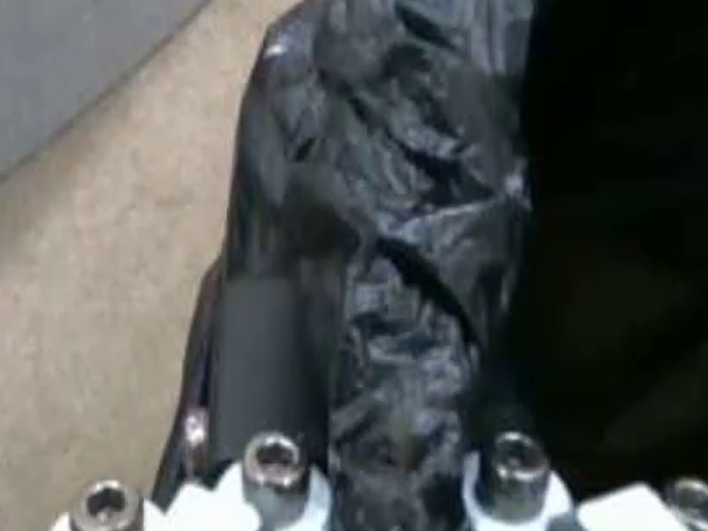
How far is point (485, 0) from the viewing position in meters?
0.122

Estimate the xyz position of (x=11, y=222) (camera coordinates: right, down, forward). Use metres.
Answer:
(-0.251, -0.024, 0.595)

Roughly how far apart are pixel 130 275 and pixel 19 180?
112mm

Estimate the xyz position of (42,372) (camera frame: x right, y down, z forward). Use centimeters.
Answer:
(-20.5, 5.3, 53.8)

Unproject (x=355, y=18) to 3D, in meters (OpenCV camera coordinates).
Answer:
(0.000, -0.027, 0.123)

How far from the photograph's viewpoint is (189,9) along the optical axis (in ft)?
2.349

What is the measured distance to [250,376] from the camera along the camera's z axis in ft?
0.358

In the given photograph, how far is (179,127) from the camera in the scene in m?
0.667

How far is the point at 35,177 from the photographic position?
0.620 m

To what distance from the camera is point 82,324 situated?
562mm

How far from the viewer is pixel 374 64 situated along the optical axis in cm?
11.9

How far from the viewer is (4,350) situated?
0.542m

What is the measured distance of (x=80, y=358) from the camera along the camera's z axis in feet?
1.798

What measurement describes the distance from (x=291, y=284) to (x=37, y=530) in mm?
426
